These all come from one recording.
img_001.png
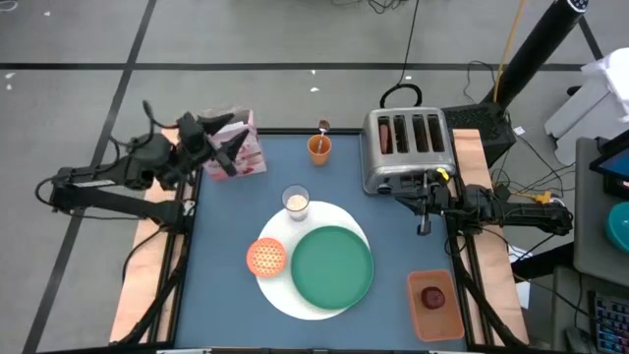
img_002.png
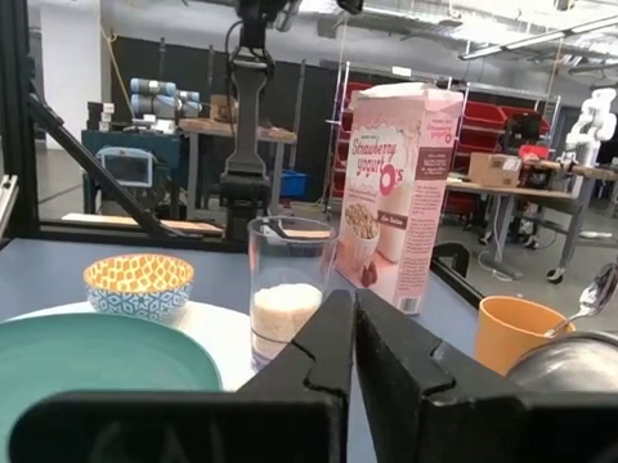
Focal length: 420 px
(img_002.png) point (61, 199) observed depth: 3510 mm
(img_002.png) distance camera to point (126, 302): 416 mm
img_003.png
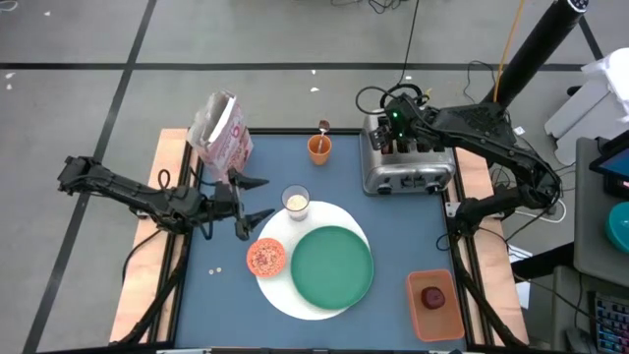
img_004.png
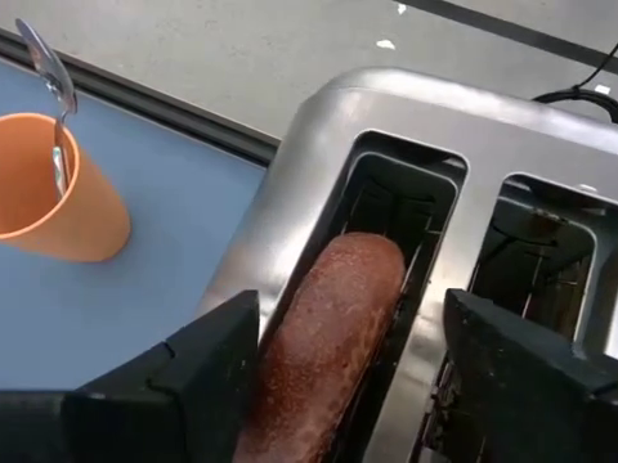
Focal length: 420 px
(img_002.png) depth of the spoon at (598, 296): 350 mm
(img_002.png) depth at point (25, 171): 660 mm
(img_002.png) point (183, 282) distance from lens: 452 mm
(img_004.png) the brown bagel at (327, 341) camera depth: 98 mm
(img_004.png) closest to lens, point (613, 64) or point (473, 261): point (473, 261)
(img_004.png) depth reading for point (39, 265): 318 mm
